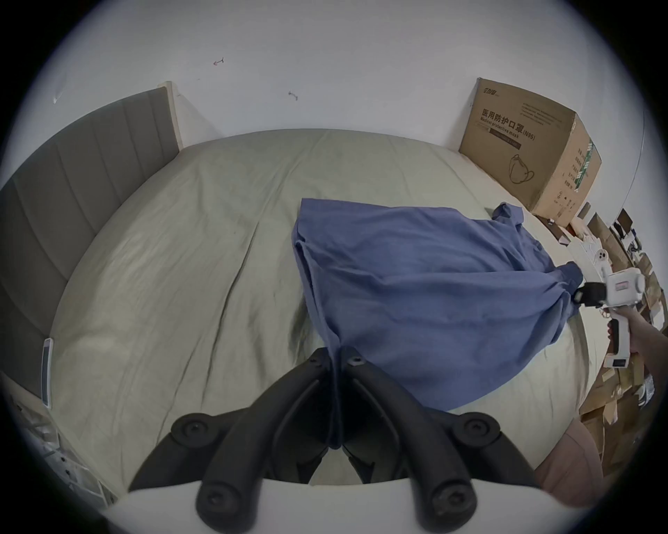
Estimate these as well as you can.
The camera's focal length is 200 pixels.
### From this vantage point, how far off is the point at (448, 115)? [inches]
28.7 inches

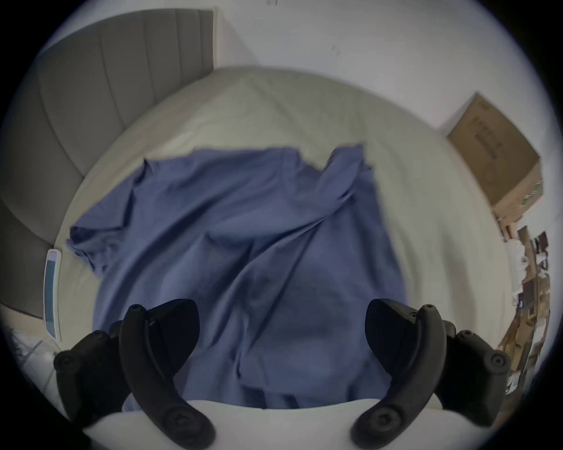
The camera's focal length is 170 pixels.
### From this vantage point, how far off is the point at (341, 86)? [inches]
20.0 inches

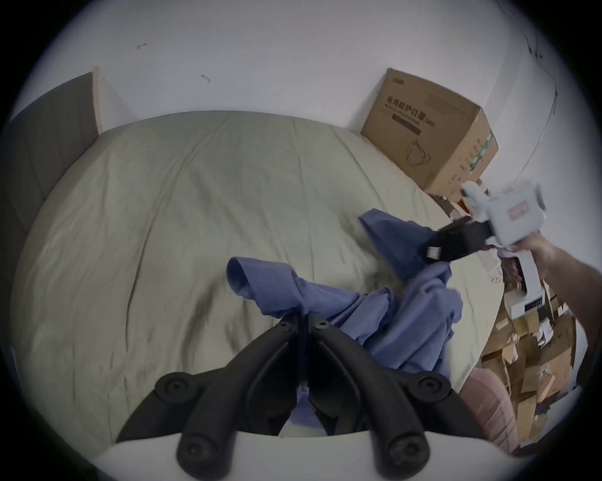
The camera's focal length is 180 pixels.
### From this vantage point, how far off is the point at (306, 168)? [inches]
16.9 inches

